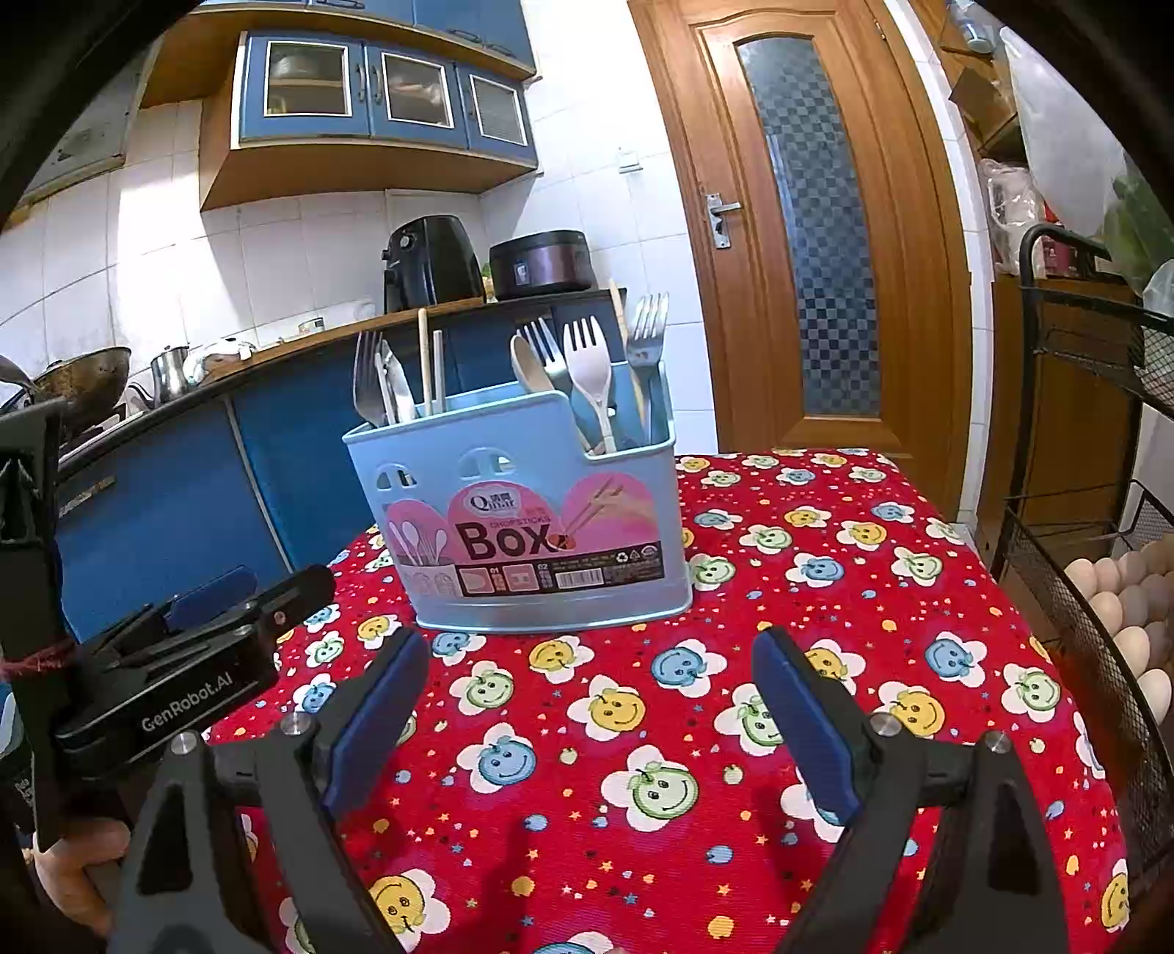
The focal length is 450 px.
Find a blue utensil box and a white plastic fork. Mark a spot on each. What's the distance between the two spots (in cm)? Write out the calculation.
Blue utensil box: pixel (507, 531), depth ~ 24.4 cm
White plastic fork: pixel (585, 349), depth ~ 26.0 cm
Offset across the image ~ 11.7 cm
Depth offset = 26.0 - 24.4 = 1.6 cm
Straight-line distance = sqrt(offset across the image**2 + depth offset**2) = sqrt(11.7**2 + 1.6**2) = 11.8 cm
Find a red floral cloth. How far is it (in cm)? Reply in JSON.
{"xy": [585, 793], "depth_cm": 16.4}
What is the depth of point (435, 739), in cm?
20.3
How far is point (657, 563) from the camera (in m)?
0.251
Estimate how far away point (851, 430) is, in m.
1.226
